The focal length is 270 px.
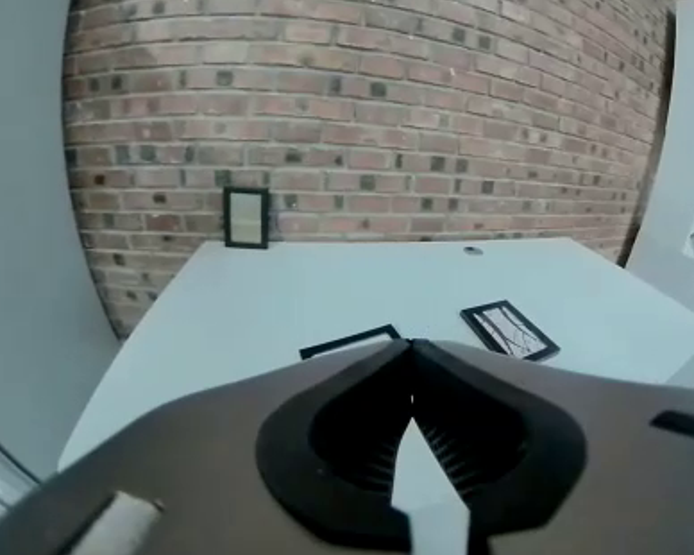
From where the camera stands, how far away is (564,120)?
23.52 inches

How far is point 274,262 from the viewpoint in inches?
25.52

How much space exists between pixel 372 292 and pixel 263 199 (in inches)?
13.69

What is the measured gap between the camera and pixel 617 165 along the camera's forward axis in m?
0.701

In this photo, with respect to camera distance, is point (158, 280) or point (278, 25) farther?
point (158, 280)

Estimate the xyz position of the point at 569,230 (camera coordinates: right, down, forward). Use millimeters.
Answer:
(875, -146, 838)

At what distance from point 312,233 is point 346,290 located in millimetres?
242

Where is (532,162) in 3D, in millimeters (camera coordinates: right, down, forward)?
(585, -348, 672)

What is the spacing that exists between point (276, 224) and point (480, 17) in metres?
0.790

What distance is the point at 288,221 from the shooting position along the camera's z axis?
2.332 feet

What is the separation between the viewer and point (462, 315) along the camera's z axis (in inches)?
19.12

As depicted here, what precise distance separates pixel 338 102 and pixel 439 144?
287 millimetres

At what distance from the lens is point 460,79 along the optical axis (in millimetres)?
531

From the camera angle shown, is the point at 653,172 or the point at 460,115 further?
the point at 653,172

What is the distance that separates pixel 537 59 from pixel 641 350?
818 mm

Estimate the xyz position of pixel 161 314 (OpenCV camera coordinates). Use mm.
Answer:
(-332, 78, 472)

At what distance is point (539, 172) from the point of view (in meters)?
0.693

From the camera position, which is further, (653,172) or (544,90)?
(653,172)

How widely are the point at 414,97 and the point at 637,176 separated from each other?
1180 mm

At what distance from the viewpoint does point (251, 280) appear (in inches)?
22.94

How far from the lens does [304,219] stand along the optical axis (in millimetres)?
711
